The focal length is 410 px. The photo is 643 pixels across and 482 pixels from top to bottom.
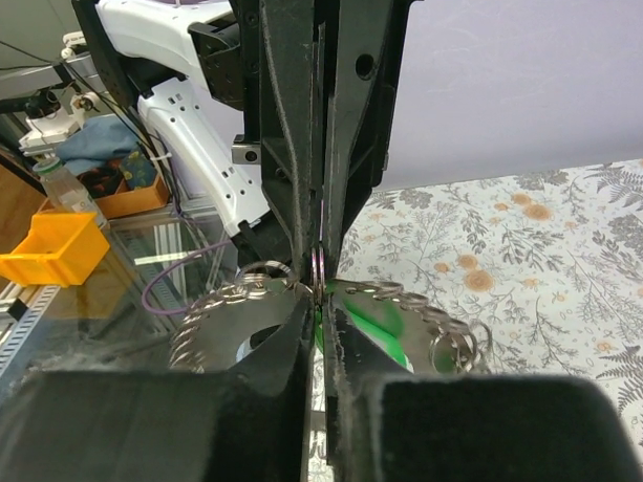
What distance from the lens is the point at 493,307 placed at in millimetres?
534

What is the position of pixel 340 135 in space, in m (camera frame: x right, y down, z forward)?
(0.007, -0.038, 0.149)

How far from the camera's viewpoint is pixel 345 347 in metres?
0.092

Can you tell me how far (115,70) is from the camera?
1.474 ft

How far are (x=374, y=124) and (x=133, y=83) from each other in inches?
15.14

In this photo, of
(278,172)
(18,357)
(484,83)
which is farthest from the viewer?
(484,83)

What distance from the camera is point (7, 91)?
2.280 ft

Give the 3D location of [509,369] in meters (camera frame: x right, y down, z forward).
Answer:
(0.216, 0.148, 0.466)

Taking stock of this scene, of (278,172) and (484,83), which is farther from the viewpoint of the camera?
(484,83)

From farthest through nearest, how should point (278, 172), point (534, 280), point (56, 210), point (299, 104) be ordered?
point (56, 210), point (534, 280), point (278, 172), point (299, 104)

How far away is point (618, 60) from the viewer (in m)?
0.671

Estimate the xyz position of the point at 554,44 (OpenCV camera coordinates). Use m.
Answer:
(0.375, -0.317, 0.658)

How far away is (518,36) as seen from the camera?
0.654 meters

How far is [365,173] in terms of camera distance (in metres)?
0.199

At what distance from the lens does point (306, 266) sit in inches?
5.54

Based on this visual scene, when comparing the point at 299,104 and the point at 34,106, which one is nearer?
the point at 299,104

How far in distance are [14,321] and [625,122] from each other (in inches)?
44.15

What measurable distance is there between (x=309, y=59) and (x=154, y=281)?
61.4cm

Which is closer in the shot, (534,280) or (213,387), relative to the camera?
(213,387)

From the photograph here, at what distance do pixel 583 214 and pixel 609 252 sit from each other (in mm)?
86

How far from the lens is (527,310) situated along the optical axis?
0.522 m

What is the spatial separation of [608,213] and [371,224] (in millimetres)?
365

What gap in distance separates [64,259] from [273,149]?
648 millimetres
